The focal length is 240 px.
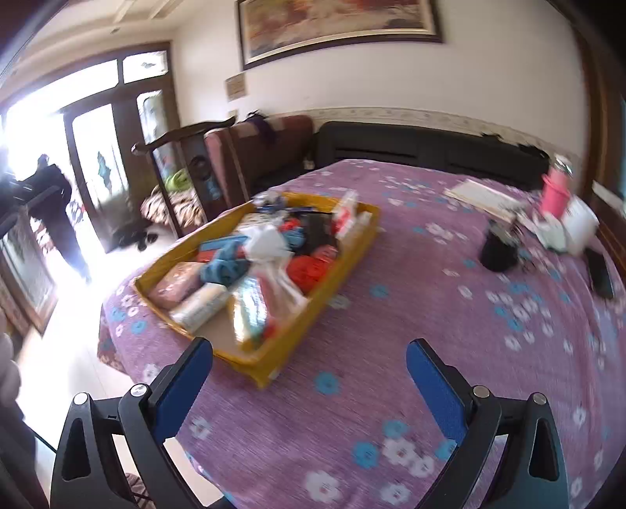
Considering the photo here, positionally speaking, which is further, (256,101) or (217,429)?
(256,101)

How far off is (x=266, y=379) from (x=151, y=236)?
110.26 inches

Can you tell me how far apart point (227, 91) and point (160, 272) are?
2.739 metres

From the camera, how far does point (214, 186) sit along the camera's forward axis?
0.897 meters

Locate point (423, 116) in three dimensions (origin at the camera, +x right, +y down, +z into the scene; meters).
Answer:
(0.838, -1.127, 1.346)

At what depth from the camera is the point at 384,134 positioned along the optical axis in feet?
4.725

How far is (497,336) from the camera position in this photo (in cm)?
19.5

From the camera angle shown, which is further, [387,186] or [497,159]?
[497,159]

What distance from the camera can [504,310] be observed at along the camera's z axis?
0.722 ft

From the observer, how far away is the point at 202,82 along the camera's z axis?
2.066 meters

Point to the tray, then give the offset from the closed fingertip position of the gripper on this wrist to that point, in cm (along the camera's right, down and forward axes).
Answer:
(336, 269), offset (2.8, -3.7, 12.5)

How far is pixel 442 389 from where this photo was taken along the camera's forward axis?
69mm

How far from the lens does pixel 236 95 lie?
2.019 meters

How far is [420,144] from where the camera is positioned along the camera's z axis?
1326 mm

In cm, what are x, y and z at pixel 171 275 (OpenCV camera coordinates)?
(-18.6, 0.7, 28.7)

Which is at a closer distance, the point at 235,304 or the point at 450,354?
the point at 450,354

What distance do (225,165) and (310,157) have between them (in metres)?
0.761

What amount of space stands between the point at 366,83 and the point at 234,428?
2083 millimetres

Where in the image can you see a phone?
(601, 274)
